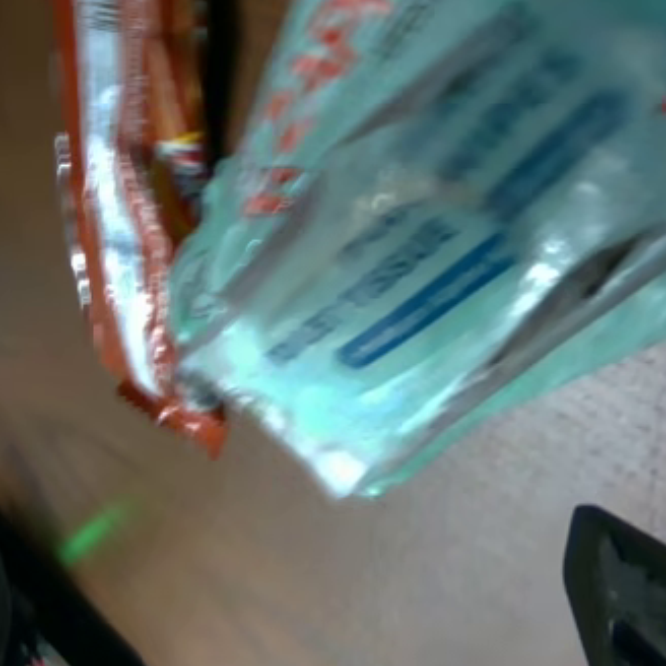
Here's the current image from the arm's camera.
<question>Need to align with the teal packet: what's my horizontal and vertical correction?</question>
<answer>1.0 inches right and 2.2 inches up.</answer>
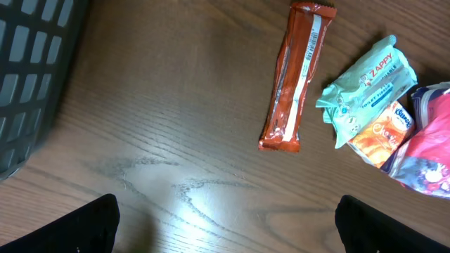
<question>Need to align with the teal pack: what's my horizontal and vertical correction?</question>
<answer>6.6 inches right and 0.3 inches up.</answer>
